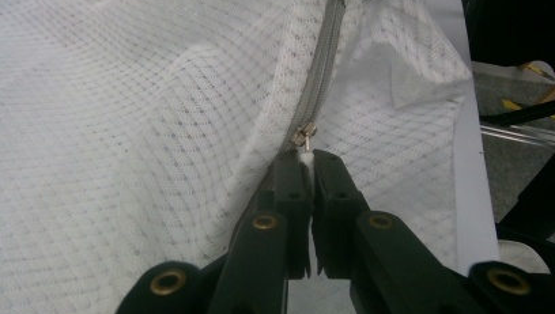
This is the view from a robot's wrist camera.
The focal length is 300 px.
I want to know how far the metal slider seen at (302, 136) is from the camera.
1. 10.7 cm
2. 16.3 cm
1

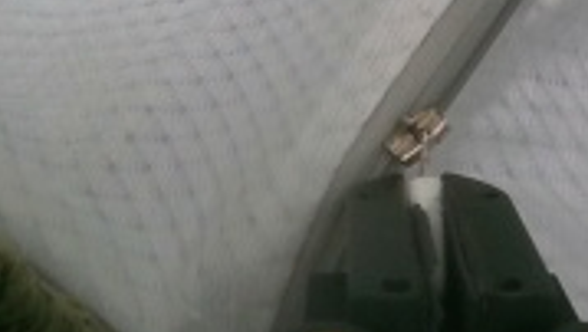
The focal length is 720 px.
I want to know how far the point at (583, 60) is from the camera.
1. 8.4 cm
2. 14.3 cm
2

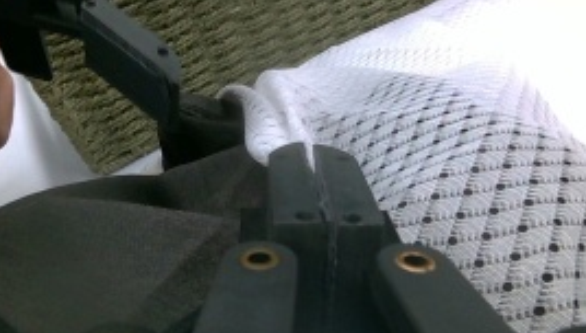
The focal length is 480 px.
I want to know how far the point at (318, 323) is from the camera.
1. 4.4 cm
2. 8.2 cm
2

